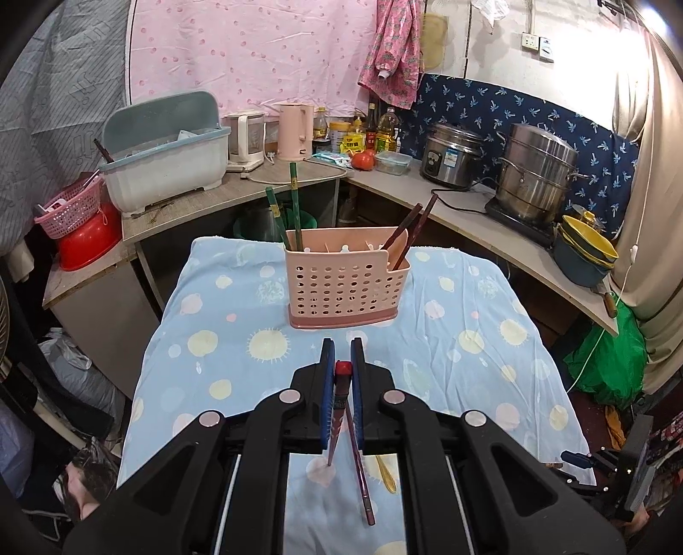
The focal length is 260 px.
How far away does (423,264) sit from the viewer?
55.0 centimetres

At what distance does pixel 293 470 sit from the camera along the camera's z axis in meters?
0.240

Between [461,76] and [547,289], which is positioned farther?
[461,76]

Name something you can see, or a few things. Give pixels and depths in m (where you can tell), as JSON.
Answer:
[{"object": "red cap", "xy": [343, 368]}, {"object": "pink perforated plastic utensil caddy", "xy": [347, 280], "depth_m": 0.366}, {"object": "slim gold spoon", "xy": [386, 472], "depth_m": 0.245}]

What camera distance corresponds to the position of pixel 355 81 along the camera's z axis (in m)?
1.103

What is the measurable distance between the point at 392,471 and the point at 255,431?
0.909 ft

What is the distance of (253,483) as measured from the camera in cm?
4.3

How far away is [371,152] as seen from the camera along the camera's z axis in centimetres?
106.6

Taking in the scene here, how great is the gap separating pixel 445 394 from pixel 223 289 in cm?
42.0

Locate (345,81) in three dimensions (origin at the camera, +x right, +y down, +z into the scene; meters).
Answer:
(0.020, -1.014, 1.091)

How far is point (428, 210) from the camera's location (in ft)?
1.277

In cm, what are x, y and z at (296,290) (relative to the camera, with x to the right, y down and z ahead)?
(-6.6, 1.8, 37.0)

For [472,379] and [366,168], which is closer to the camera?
[472,379]

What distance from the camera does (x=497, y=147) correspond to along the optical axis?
0.969m

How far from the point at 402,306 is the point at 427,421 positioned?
16.33 inches

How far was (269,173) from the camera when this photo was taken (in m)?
0.849

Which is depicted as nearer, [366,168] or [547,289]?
[547,289]

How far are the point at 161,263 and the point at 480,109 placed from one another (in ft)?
5.026
